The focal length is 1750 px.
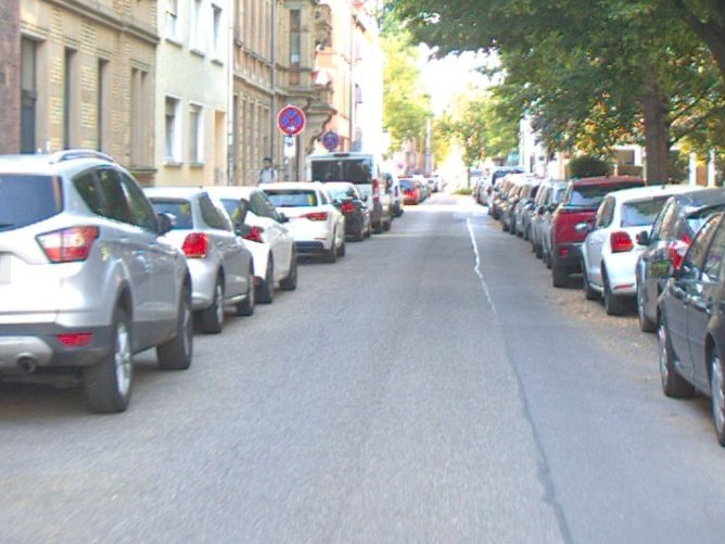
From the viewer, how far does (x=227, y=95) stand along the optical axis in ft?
160

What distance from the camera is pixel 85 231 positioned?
11204mm

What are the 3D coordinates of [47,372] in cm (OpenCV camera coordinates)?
(-211, 64, 1167)

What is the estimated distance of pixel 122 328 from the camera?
1144cm

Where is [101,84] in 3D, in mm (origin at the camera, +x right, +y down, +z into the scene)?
(-4832, -3309, 32124)

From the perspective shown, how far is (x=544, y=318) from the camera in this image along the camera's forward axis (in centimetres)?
1977

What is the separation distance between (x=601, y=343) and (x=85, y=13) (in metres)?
16.1

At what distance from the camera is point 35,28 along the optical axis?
1068 inches

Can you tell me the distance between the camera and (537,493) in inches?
356

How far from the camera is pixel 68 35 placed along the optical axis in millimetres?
29396

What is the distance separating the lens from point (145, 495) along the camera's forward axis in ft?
29.3

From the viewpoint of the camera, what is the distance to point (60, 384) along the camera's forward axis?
11613 mm

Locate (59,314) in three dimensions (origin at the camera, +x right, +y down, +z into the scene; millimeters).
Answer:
(-1905, 255, 10985)
